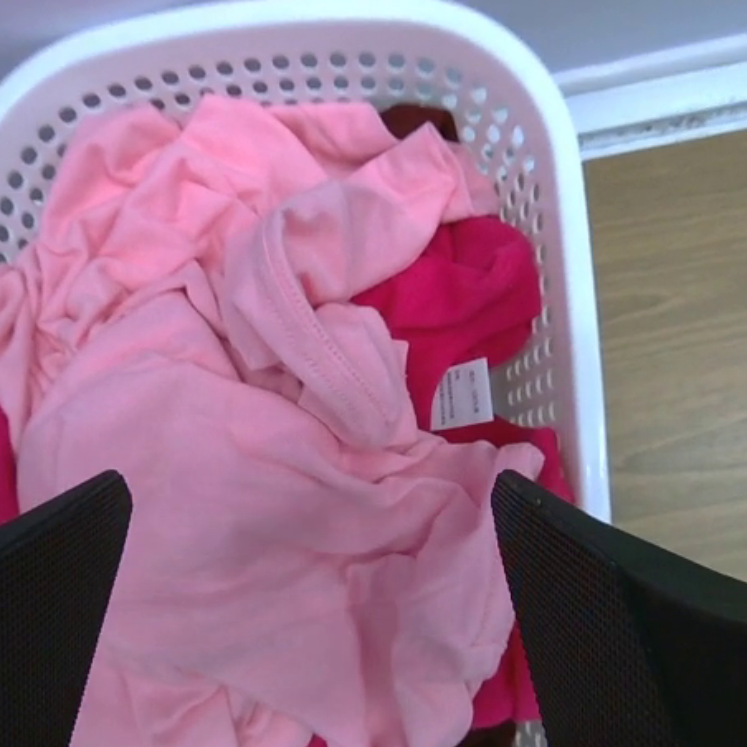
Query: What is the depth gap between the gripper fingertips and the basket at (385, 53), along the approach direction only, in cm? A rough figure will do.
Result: Approximately 18 cm.
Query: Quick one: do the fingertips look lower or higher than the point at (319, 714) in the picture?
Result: In the picture, the fingertips appear higher than the point at (319, 714).
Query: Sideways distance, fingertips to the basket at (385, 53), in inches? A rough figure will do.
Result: Close to 1 in to the right.
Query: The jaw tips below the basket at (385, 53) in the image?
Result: Yes.
